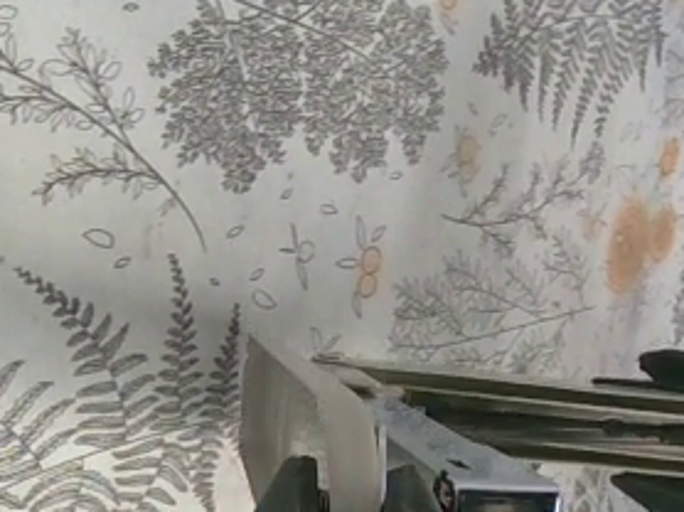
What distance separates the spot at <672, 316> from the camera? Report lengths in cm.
about 52.1 centimetres
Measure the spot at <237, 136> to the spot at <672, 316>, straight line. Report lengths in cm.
about 34.1 centimetres
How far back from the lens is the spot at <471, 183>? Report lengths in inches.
about 13.7 inches
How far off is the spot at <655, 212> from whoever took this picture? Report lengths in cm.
about 47.8 centimetres
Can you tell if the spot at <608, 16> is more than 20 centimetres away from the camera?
yes
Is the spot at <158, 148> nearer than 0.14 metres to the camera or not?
no
